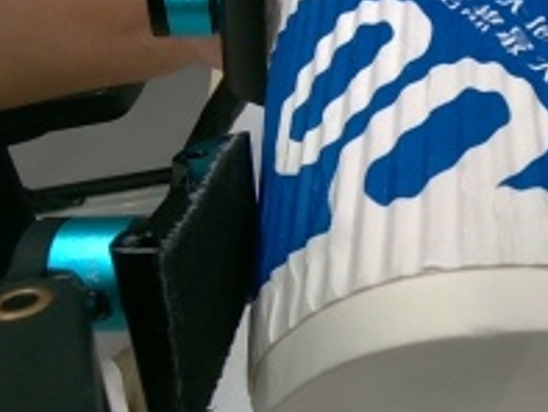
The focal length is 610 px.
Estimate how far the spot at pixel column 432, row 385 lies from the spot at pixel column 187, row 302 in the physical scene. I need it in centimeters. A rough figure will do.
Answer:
about 3 centimeters
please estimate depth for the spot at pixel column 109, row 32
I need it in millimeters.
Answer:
about 375 millimeters
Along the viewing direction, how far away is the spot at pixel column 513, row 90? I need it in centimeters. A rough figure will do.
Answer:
about 8 centimeters
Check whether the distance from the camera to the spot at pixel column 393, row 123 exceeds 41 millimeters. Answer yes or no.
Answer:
yes
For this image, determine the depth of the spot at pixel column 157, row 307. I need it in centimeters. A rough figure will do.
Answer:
about 8 centimeters
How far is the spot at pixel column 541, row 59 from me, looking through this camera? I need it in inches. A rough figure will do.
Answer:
about 3 inches
